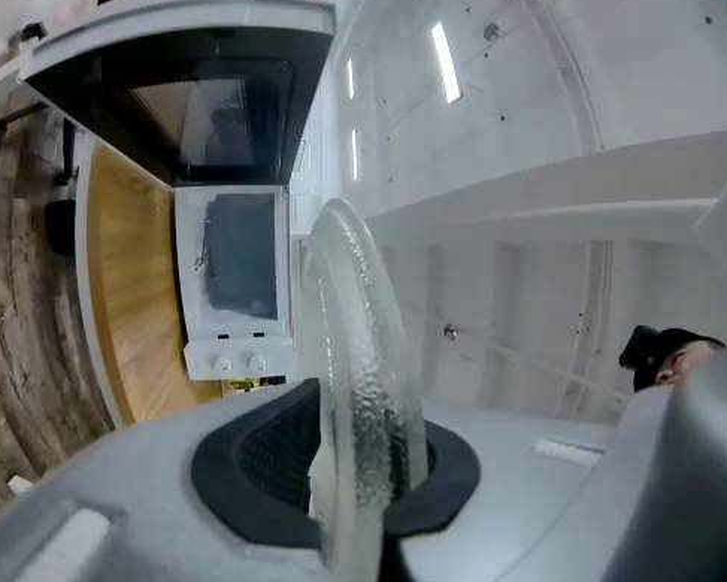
Operator: Please tell me the depth of the spot at pixel 206,269 as seen from the camera.
Robot: Depth: 372 mm.
Operator: Please tell me the depth of the spot at pixel 193,167 as seen from the camera.
Robot: Depth: 259 mm.
Operator: Please tell me the depth of the spot at pixel 166,403 as seen from the camera.
Robot: Depth: 280 mm.
Operator: Please tell me the depth of the spot at pixel 273,226 as seen from the camera.
Robot: Depth: 401 mm.
Operator: Please tell me the depth of the spot at pixel 157,399 as seen from the camera.
Robot: Depth: 254 mm.
Operator: Please tell me the depth of the spot at pixel 470,366 as seen from the camera.
Robot: Depth: 2683 mm.
Operator: For this image, determine the depth of the spot at pixel 309,84.
Robot: About 130 mm.
Operator: Next, the distance between the spot at pixel 166,403 and the spot at pixel 193,167.
Robot: My estimate is 403 mm.
